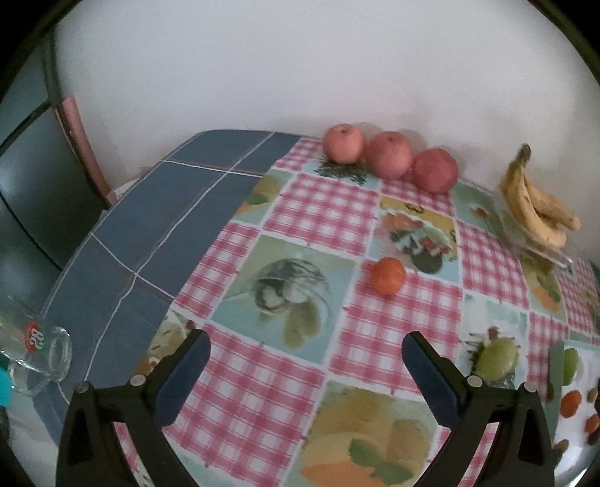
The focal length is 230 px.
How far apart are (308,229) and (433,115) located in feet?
1.016

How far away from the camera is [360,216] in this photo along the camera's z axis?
27.7cm

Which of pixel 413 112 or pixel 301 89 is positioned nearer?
pixel 413 112

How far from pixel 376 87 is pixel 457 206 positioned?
0.244 metres

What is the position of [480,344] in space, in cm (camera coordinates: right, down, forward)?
(18.9, 8.7, 18.2)

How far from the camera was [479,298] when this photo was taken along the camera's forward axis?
0.682ft

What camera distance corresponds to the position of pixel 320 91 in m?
0.339

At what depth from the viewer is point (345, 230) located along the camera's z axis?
0.264m

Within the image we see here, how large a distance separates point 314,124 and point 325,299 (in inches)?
14.08

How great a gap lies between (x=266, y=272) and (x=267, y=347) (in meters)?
0.078

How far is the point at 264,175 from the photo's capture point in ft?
1.088

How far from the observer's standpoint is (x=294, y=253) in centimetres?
25.1

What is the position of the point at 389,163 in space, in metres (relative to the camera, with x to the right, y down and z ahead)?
(0.126, -0.148, 0.302)

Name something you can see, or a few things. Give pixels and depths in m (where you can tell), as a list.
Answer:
- glass (36, 359)
- table (157, 225): 0.285 m
- green fruit (497, 359)
- small orange (387, 275): 0.201 m

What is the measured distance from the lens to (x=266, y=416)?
15.9 centimetres

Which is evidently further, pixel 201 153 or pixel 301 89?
pixel 201 153

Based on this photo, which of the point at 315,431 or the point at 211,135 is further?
the point at 211,135

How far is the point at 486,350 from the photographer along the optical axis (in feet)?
0.526
